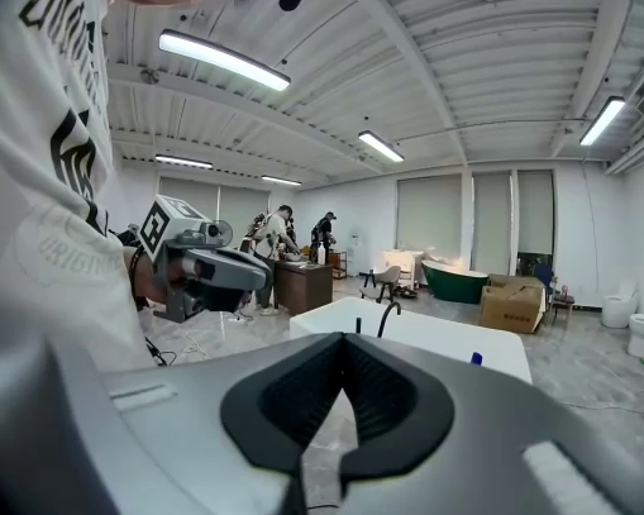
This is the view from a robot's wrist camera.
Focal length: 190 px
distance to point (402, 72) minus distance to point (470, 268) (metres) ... -2.07
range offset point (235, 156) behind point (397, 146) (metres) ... 0.77
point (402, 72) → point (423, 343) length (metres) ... 2.64
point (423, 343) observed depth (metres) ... 1.24
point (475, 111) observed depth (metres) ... 1.67
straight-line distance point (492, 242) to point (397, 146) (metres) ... 2.90
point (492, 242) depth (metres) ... 3.10
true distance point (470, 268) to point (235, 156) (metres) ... 5.94
